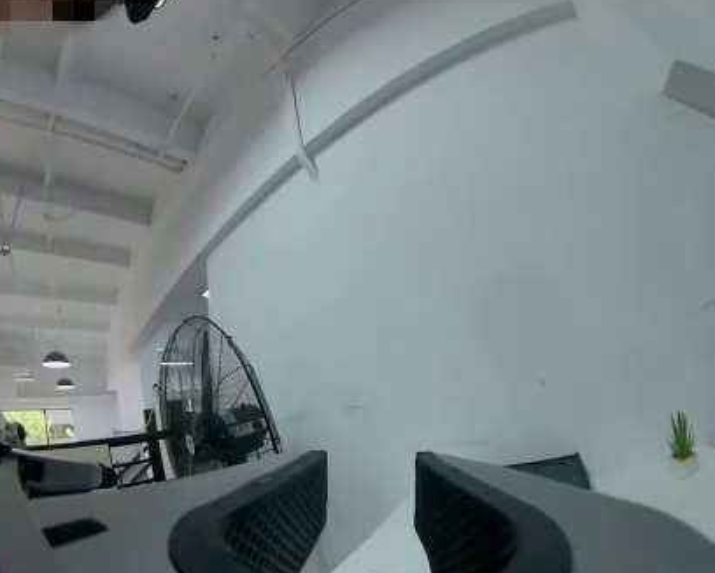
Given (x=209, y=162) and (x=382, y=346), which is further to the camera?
(x=209, y=162)

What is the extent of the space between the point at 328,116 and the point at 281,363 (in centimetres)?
113.1

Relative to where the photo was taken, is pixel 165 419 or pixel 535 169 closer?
pixel 535 169

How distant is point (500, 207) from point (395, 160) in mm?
433

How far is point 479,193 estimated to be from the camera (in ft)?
2.377

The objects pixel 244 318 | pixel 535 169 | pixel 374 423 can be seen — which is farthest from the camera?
pixel 244 318

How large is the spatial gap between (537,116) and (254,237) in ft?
4.447

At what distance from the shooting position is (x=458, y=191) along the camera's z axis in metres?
0.766

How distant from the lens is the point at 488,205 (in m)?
0.703

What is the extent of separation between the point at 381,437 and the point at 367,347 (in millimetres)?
295

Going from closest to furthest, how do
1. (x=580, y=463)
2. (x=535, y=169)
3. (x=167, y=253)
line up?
(x=580, y=463) → (x=535, y=169) → (x=167, y=253)

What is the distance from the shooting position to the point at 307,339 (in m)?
1.025

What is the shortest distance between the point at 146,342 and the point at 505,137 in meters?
4.323

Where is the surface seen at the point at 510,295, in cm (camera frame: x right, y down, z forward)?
(39.4, 1.5, 62.2)

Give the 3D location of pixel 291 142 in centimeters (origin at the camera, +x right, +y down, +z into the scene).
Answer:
(-32.9, -72.3, 125.9)

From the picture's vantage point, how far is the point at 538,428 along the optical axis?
1.657 feet

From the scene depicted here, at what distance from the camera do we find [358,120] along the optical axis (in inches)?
43.34

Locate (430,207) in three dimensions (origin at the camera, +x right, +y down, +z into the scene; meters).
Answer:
(0.226, -0.252, 0.814)

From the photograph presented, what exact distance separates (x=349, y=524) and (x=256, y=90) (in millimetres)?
2684

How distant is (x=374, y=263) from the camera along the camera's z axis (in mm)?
900

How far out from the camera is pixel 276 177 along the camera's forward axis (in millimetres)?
1318

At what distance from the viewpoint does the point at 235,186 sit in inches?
61.44
